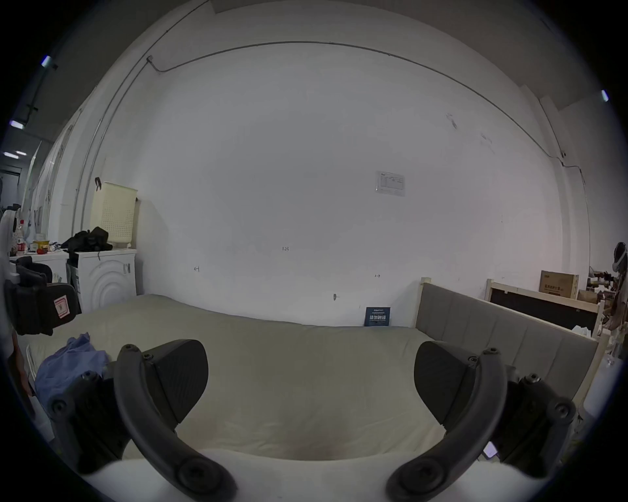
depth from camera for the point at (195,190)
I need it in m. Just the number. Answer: 1.121
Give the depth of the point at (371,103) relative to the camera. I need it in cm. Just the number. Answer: 112.9
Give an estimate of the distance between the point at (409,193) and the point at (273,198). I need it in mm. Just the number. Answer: 935
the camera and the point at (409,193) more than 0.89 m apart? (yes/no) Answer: yes
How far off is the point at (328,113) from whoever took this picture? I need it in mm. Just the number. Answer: 1125
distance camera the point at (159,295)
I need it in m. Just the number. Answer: 1.098
